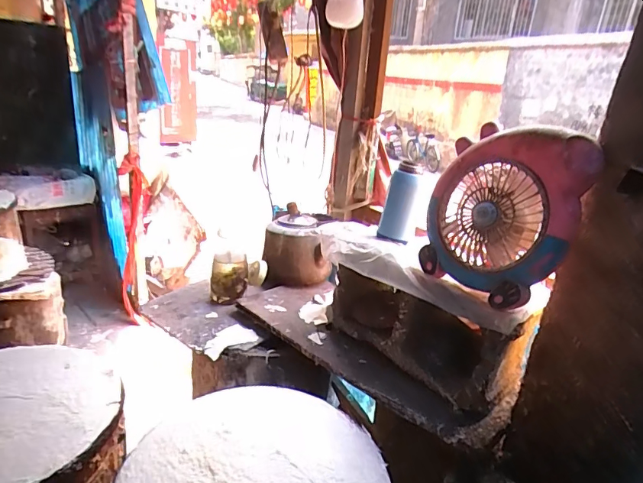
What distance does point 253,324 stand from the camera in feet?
3.25

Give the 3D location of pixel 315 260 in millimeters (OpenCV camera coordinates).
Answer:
(-17, 52, 1157)

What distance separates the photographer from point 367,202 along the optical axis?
4.297 feet

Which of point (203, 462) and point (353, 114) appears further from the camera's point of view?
point (353, 114)

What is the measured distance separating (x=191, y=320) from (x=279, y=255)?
276mm

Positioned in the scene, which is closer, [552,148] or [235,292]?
[552,148]

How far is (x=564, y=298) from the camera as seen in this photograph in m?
0.72

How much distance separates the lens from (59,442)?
0.66m

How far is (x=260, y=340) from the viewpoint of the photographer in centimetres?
96.7

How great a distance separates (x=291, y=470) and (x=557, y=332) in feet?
1.60

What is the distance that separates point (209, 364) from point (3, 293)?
42.90 inches

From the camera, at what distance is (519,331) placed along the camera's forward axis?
0.77 m

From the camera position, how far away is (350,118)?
1297 millimetres

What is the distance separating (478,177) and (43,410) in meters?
0.82

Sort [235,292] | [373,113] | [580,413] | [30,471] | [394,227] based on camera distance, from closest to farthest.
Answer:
1. [30,471]
2. [580,413]
3. [394,227]
4. [235,292]
5. [373,113]

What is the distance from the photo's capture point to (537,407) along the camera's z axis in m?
0.77

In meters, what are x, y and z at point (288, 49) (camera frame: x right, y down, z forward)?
(-0.113, -0.654, 1.490)

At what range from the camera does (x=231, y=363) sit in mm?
941

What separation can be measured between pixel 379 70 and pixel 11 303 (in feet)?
5.15

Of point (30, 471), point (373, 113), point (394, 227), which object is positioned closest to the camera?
point (30, 471)

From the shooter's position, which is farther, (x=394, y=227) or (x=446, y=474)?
(x=394, y=227)

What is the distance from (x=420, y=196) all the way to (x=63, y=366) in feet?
2.63

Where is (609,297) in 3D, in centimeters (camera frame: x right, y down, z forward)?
(43.6, 8.5, 66.2)
